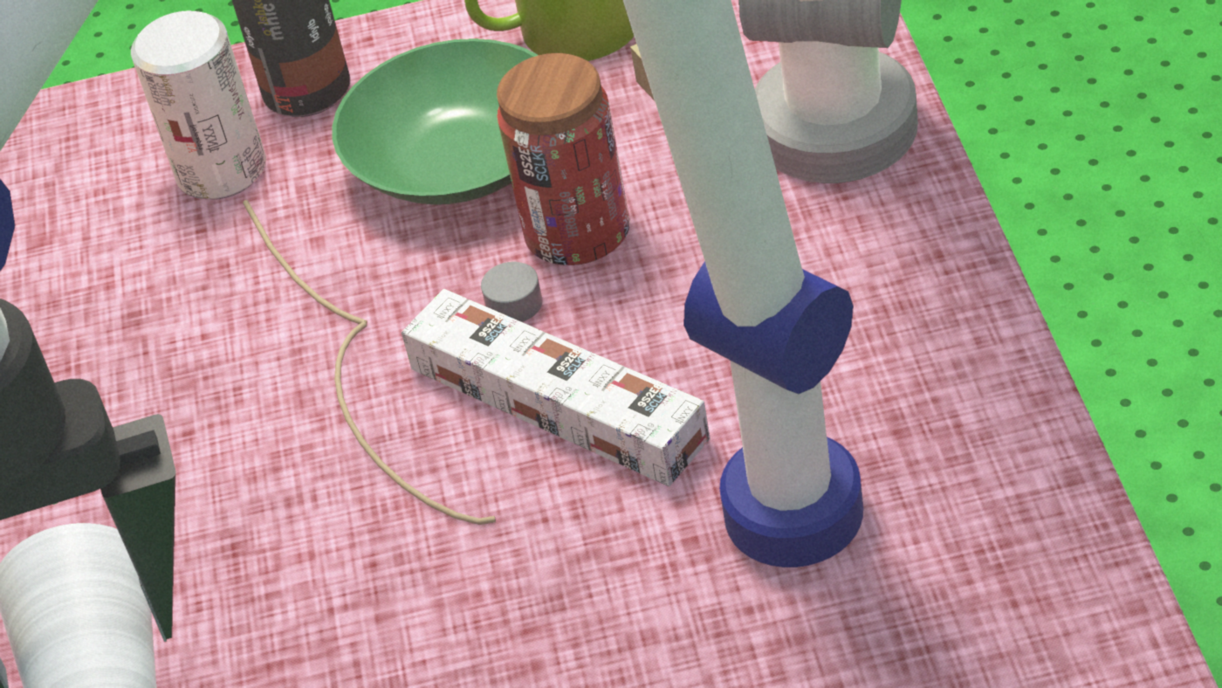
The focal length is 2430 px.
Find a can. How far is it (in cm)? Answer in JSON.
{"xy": [199, 104], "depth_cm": 164.3}
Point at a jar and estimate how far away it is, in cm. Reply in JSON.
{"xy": [562, 159], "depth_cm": 153.8}
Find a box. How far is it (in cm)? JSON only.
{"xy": [558, 387], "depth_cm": 148.8}
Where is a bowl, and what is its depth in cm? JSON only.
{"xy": [429, 122], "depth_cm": 172.8}
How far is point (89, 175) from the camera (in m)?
1.747
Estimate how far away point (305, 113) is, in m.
1.752
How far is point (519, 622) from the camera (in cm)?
141.1
